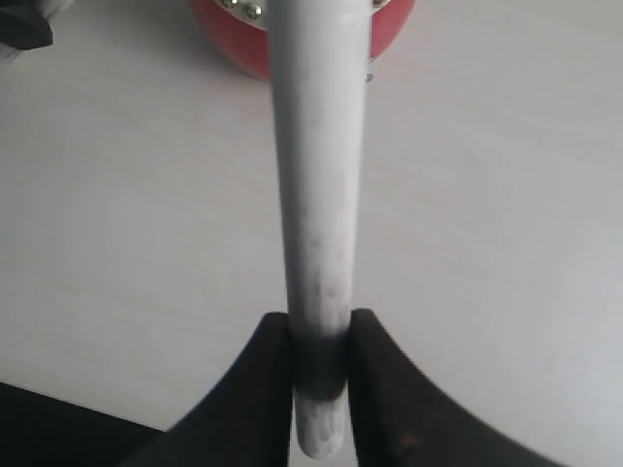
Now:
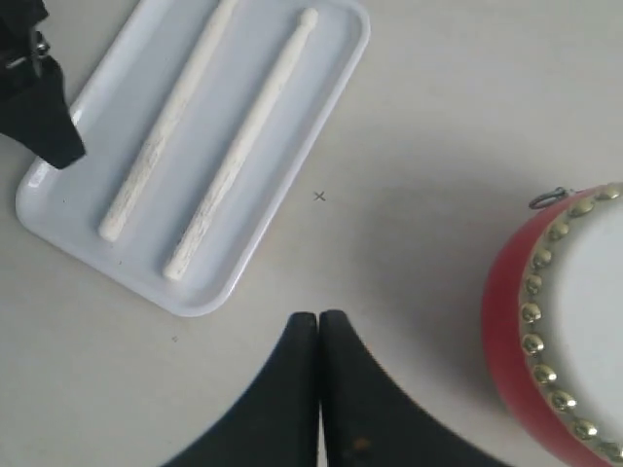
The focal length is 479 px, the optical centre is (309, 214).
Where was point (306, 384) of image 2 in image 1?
on the gripper
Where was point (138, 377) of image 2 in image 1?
out of view
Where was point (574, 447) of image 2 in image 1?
[238, 35]
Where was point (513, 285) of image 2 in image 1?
out of view
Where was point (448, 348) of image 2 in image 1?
[188, 37]
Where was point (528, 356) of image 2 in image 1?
out of view
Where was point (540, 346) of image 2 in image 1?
out of view
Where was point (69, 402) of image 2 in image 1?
out of view
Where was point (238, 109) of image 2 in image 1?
out of view
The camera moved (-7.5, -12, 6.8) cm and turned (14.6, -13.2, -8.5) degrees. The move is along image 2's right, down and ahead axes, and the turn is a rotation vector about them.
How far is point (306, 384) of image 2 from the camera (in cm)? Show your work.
Match in image 1: it moves with the camera, so can't triangulate
Depth ≈ 8.3 cm
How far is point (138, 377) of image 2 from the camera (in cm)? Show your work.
Match in image 1: out of view, so can't triangulate
Depth ≈ 32.3 cm
